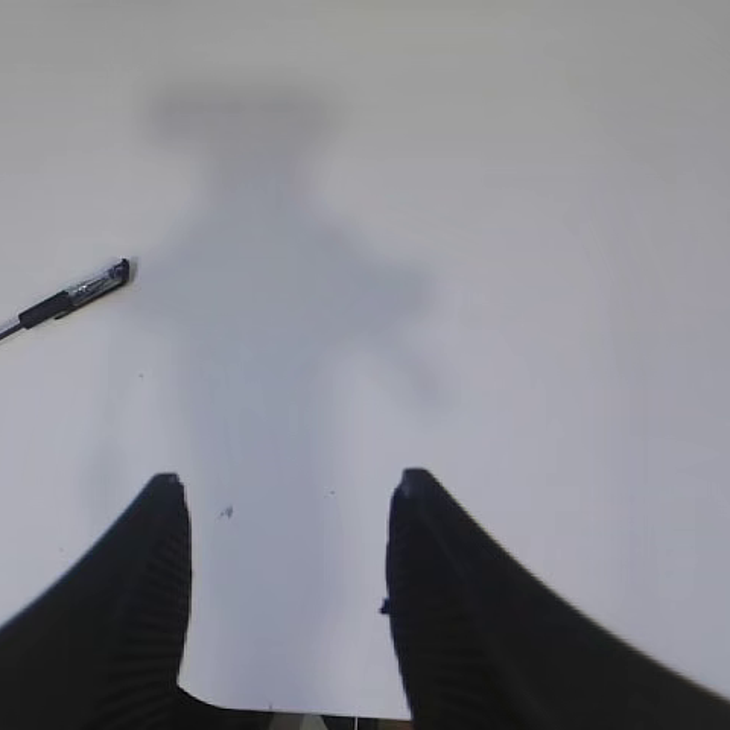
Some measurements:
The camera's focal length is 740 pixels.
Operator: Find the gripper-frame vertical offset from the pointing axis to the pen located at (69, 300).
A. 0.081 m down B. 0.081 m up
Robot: A
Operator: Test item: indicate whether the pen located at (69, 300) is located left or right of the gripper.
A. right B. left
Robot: B
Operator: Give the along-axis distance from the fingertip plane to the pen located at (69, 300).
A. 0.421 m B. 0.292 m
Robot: B
